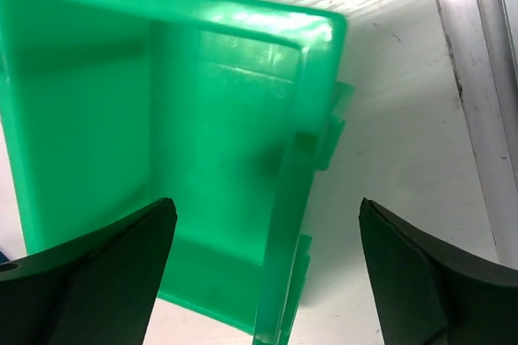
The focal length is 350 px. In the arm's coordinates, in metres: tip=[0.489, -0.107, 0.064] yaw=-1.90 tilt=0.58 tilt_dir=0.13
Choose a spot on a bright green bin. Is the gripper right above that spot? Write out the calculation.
Bright green bin: pixel (146, 91)
Where the gripper would land: (294, 168)
Error right in the picture ≈ -0.083 m
Error up in the picture ≈ 0.039 m
Picture right, in the arm's axes = (cos(yaw), sin(yaw)) = (cos(-1.90), sin(-1.90)) = (-0.323, -0.946)
Picture up, in the arm's axes = (-sin(yaw), cos(yaw)) = (0.946, -0.323)
Move = error right × picture right + error up × picture up = -0.083 × (-0.323, -0.946) + 0.039 × (0.946, -0.323) = (0.064, 0.066) m
New position = tip + move = (0.489, -0.107) + (0.064, 0.066) = (0.553, -0.041) m
Distance to move = √(0.064² + 0.066²) = 0.092 m
Lined up (within 0.02 m)? 0.092 ≥ 0.02, so no
